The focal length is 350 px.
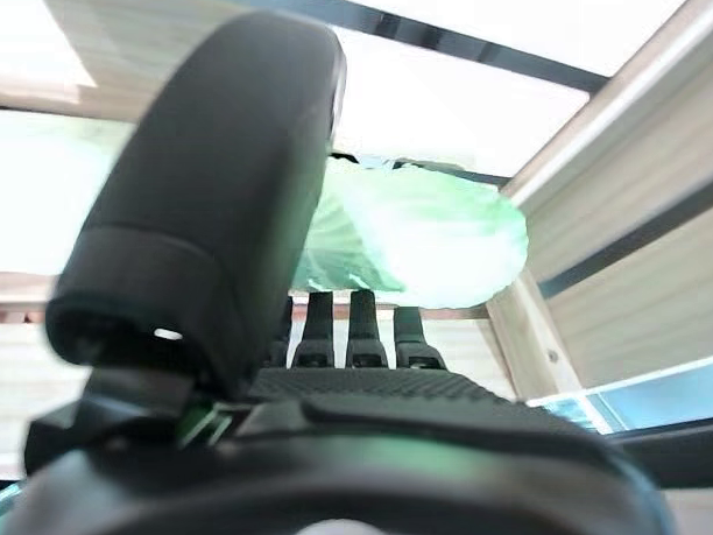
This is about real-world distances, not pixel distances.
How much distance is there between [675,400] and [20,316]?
363 millimetres

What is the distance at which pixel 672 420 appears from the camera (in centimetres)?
21.9

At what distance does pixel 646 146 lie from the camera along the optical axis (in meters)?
0.190

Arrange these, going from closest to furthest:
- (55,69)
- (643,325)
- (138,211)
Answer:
(138,211)
(55,69)
(643,325)

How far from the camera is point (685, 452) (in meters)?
0.212

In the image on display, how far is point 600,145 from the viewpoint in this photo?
20.5cm

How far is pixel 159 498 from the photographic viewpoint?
4.1cm

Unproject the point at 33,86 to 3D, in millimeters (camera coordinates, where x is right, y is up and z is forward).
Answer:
(-133, 75, 136)

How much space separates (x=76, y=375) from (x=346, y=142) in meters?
0.181

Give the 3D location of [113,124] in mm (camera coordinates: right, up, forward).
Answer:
(-107, 63, 148)

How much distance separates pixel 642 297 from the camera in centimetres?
20.0

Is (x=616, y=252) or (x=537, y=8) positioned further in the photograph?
(x=616, y=252)

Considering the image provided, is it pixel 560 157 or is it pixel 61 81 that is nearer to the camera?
pixel 61 81

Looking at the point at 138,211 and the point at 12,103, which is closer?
the point at 138,211

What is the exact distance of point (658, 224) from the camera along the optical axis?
0.193 m

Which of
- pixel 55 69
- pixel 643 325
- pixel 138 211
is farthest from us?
pixel 643 325

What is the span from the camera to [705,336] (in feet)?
0.586

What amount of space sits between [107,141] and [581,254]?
0.258 metres

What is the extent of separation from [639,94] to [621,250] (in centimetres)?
8.1

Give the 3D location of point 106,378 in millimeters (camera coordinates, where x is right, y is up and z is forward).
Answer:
(-36, -16, 48)

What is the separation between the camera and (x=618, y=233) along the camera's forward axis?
208 mm

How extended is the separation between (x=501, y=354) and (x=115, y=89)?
273 millimetres

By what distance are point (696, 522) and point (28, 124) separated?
0.387m
